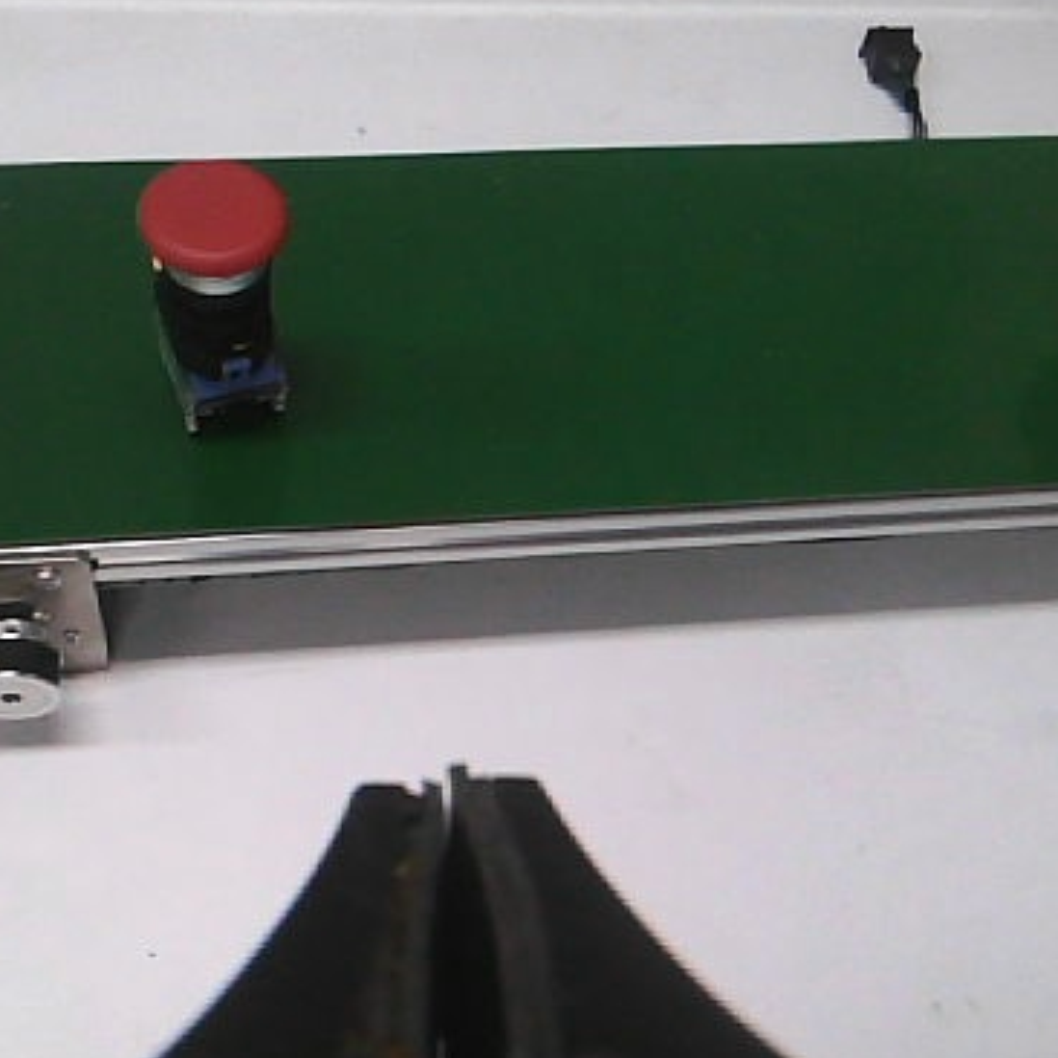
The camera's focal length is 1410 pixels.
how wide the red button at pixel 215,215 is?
4 cm

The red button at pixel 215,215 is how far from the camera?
35 cm

